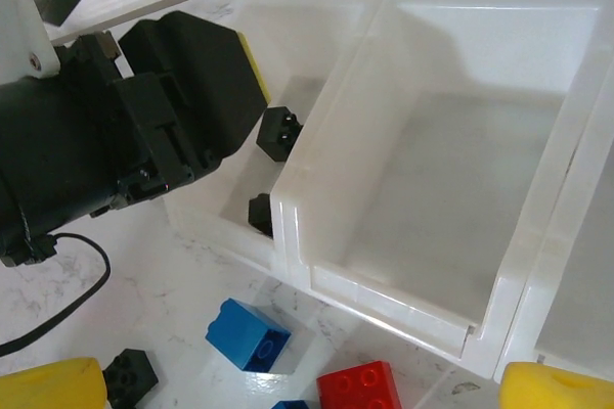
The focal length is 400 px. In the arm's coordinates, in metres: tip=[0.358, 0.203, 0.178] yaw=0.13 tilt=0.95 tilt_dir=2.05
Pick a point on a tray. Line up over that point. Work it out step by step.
Tray: at (382, 284)
Going straight down, the gripper lands at: (427, 402)
Gap right in the picture ≈ -0.009 m
Gap up in the picture ≈ 0.058 m
Picture right, in the arm's axes = (cos(yaw), sin(yaw)) = (cos(0.13), sin(0.13)) = (0.992, 0.130)
Picture up, in the arm's axes = (-sin(yaw), cos(yaw)) = (-0.130, 0.992)
Move = gap right · picture right + gap up · picture up = -0.009 · (0.992, 0.130) + 0.058 · (-0.130, 0.992) = (-0.016, 0.056) m
Goal = tip + move = (0.358, 0.203) + (-0.016, 0.056) = (0.342, 0.259) m
Distance to move = √((-0.016)² + 0.056²) = 0.058 m
Lined up already (within 0.02 m)? 0.058 ≥ 0.02, so no
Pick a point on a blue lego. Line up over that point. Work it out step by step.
Blue lego: at (249, 335)
Going straight down, the gripper lands at: (427, 402)
Gap right in the picture ≈ -0.098 m
Gap up in the picture ≈ 0.039 m
Picture right, in the arm's axes = (cos(yaw), sin(yaw)) = (cos(0.13), sin(0.13)) = (0.992, 0.130)
Picture up, in the arm's axes = (-sin(yaw), cos(yaw)) = (-0.130, 0.992)
Move = gap right · picture right + gap up · picture up = -0.098 · (0.992, 0.130) + 0.039 · (-0.130, 0.992) = (-0.102, 0.026) m
Goal = tip + move = (0.358, 0.203) + (-0.102, 0.026) = (0.256, 0.229) m
Distance to move = √((-0.102)² + 0.026²) = 0.105 m
Lined up already (within 0.02 m)? 0.105 ≥ 0.02, so no
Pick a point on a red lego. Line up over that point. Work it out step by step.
Red lego: at (359, 397)
Going straight down, the gripper lands at: (427, 402)
Gap right in the picture ≈ -0.032 m
Gap up in the picture ≈ 0.003 m
Picture right, in the arm's axes = (cos(yaw), sin(yaw)) = (cos(0.13), sin(0.13)) = (0.992, 0.130)
Picture up, in the arm's axes = (-sin(yaw), cos(yaw)) = (-0.130, 0.992)
Move = gap right · picture right + gap up · picture up = -0.032 · (0.992, 0.130) + 0.003 · (-0.130, 0.992) = (-0.032, -0.001) m
Goal = tip + move = (0.358, 0.203) + (-0.032, -0.001) = (0.326, 0.202) m
Distance to move = √((-0.032)² + (-0.001)²) = 0.032 m
Lined up already (within 0.02 m)? 0.032 ≥ 0.02, so no
